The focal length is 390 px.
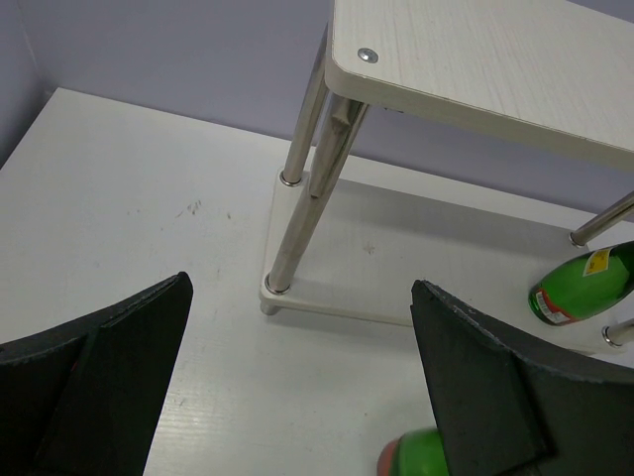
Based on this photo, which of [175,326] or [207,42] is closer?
[175,326]

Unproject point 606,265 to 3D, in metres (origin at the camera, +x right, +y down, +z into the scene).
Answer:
(0.322, 0.027, 0.424)

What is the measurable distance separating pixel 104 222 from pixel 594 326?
0.668m

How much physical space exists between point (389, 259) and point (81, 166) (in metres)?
0.437

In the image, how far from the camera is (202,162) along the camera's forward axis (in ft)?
1.918

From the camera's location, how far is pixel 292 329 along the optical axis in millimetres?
483

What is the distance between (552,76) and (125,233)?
0.477 metres

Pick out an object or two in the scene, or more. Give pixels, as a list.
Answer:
- dark green glass bottle [584,288]

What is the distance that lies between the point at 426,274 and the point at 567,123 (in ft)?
0.970

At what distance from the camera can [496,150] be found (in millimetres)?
651

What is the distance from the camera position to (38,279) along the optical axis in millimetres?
439

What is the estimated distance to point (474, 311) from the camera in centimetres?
10.9

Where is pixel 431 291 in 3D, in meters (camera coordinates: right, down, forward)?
(0.038, 0.017, 0.127)

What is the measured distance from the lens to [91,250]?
0.471m

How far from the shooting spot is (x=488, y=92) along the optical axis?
0.722 ft

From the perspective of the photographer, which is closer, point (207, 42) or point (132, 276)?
point (132, 276)

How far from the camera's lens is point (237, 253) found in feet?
1.702

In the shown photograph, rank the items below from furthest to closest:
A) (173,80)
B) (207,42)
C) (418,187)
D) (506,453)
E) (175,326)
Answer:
1. (418,187)
2. (173,80)
3. (207,42)
4. (175,326)
5. (506,453)
